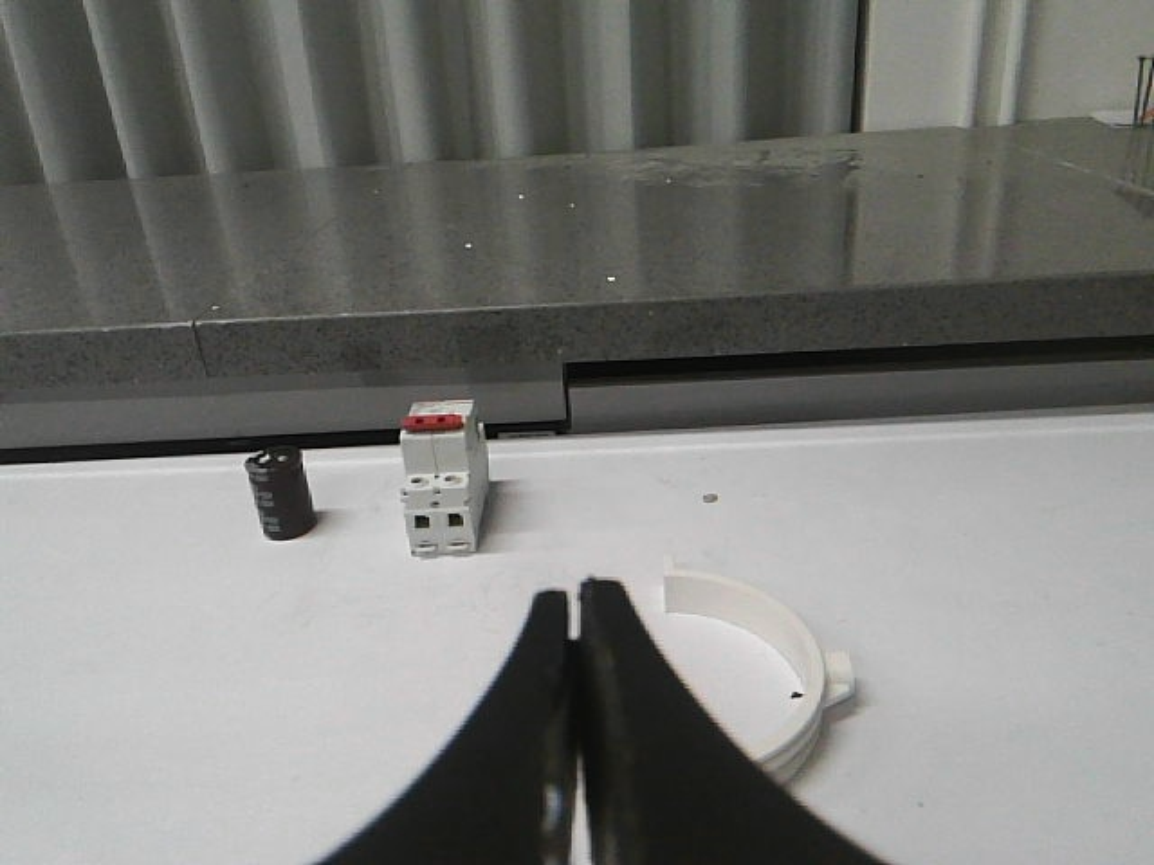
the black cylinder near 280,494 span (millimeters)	53
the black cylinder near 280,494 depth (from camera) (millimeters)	495
